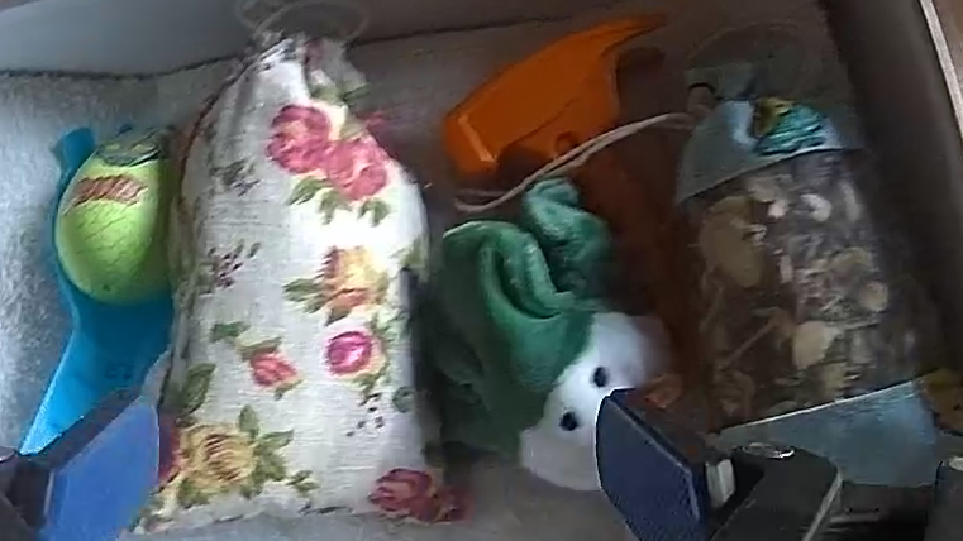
Question: A graduated filter darkens the photo progressively toward its top edge. Which of the green ball toy or the green-capped plush gets darkened more?
Answer: the green ball toy

Question: Sliding the green-capped plush straight sideways in the image until it meets the flowered pouch, which direction would it travel: left or right?
Answer: left

Question: If some code reports x(the flowered pouch) > x(the green ball toy) for this photo, which way across the image, left or right, does its x-axis run?
Answer: right

Question: Say someone nudges the green ball toy straight away from the middle of the picture. Would it slide left or right?
Answer: left

Question: Looking at this photo directly, which side of the picture is the white box near (926, 61) on, right or left?
Answer: right

